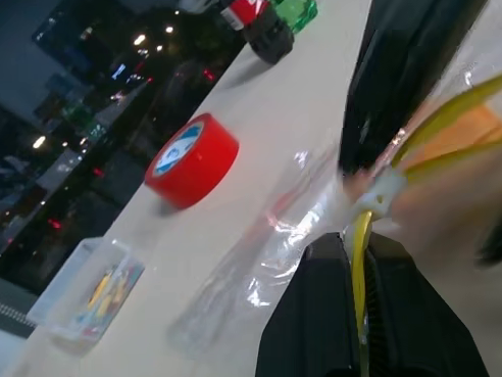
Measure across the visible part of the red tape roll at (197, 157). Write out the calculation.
Physical size ~ 10.1 cm
Opposite edges: (160, 195), (225, 130)
Size in pixels = sqrt((225 - 160)**2 + (195 - 130)**2) = 92 px
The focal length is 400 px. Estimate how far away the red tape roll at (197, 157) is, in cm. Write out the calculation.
Distance = focal length * physical size / size in pixels = 400 * 10.1 / 92 = 43.9 cm
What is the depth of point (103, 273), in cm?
45.5
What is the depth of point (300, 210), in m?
0.283
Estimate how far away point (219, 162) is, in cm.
43.3
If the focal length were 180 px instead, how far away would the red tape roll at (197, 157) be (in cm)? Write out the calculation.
Distance = focal length * physical size / size in pixels = 180 * 10.1 / 92 = 19.8 cm
